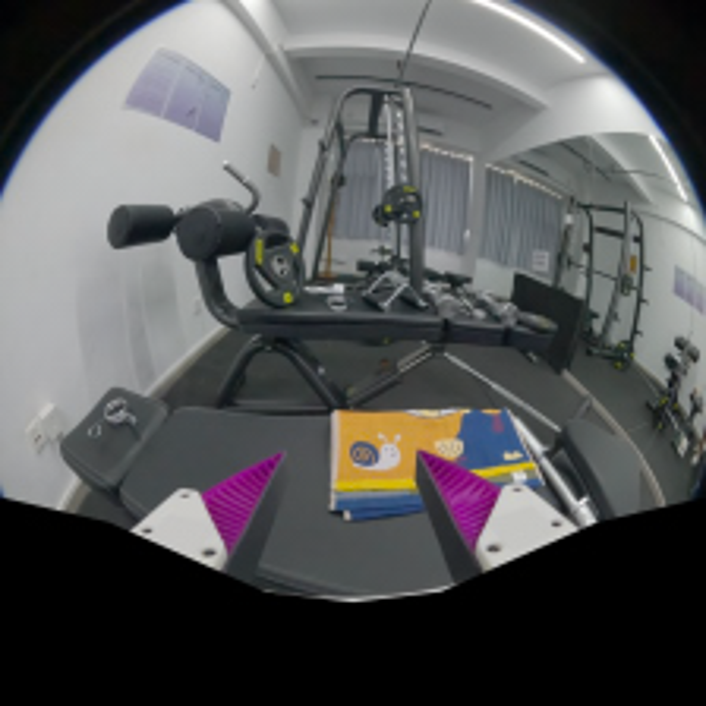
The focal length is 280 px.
The point at [162, 323] is further than the point at [168, 433] by how much?
Answer: 0.838m behind.
The point at [474, 149] is further than the point at [553, 316] by how much?
Answer: 1.088m behind.
The point at [162, 266] is further than the point at [285, 269] by how much?
Answer: 0.277m behind.
The point at [474, 149] and the point at [285, 269]: distance?
Answer: I'd say 4.404m.
